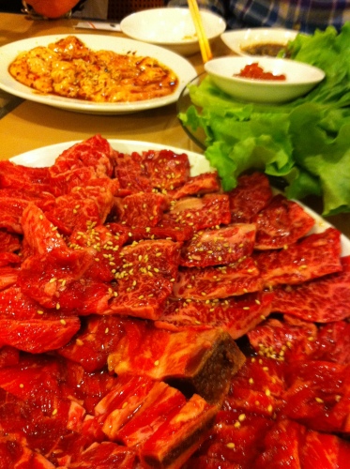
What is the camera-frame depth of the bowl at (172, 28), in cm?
67.2
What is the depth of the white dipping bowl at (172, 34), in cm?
67.2
